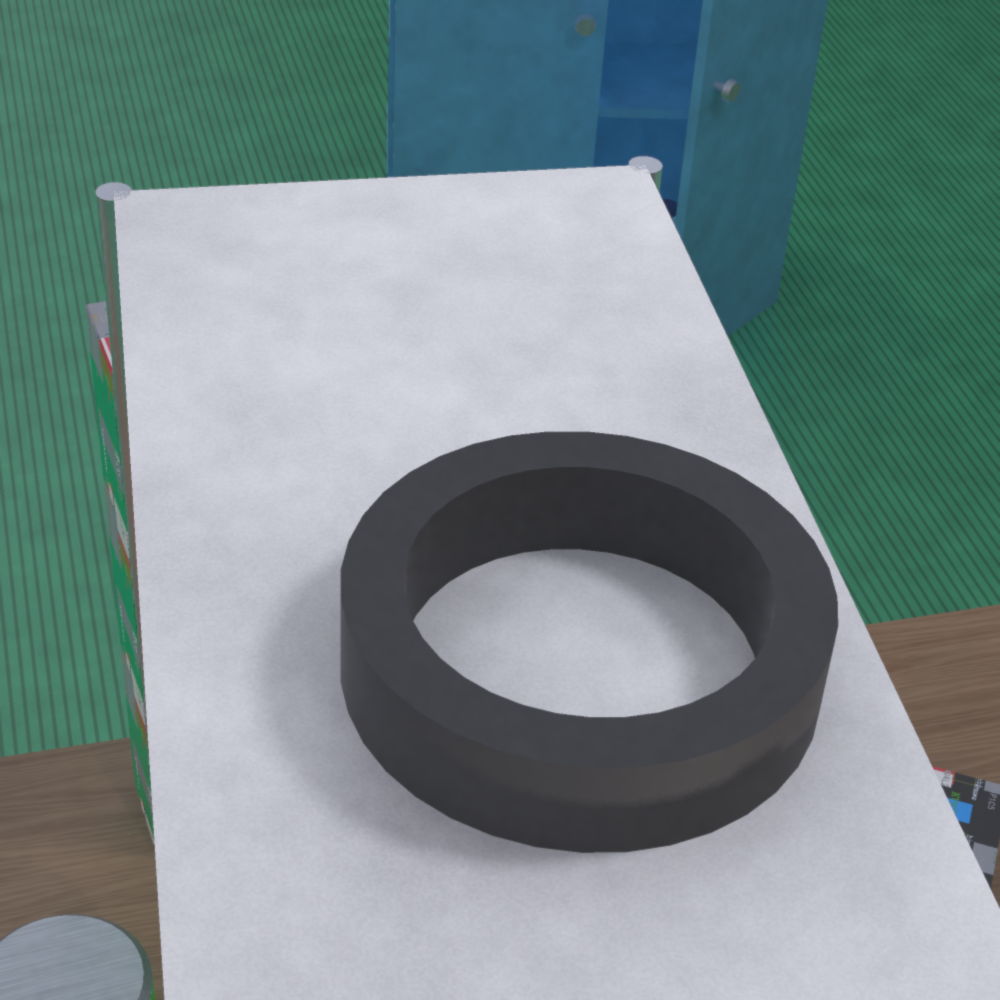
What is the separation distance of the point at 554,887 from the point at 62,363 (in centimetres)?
230.2

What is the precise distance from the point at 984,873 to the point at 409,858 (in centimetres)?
70.8

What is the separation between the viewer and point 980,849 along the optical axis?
102.3cm

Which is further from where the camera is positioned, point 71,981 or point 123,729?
point 123,729

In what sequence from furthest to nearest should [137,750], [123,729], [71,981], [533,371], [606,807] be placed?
[123,729]
[137,750]
[71,981]
[533,371]
[606,807]

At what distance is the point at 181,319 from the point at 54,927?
0.511m

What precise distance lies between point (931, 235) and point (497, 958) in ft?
8.898

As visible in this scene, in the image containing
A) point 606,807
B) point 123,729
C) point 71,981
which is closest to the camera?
point 606,807

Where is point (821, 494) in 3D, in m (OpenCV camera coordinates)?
(0.405, -0.007, 2.440)

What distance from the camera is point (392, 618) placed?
1.260ft

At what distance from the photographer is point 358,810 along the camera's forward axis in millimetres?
377

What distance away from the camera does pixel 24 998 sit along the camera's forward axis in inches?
35.25

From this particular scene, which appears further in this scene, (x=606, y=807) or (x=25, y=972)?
(x=25, y=972)

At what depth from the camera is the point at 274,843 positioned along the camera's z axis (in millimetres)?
369

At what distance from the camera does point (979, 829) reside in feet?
3.391

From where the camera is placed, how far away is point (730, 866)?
37.1 cm

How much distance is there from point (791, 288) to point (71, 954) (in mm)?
2057

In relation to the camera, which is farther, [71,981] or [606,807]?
[71,981]

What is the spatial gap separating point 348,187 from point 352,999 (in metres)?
0.280

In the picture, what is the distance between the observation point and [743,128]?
8.060 ft

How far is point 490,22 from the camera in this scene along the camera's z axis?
97.35 inches

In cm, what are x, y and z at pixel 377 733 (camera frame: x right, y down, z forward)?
(-2.4, 4.6, 38.2)

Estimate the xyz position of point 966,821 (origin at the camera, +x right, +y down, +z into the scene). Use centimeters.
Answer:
(25.0, 17.2, 103.8)
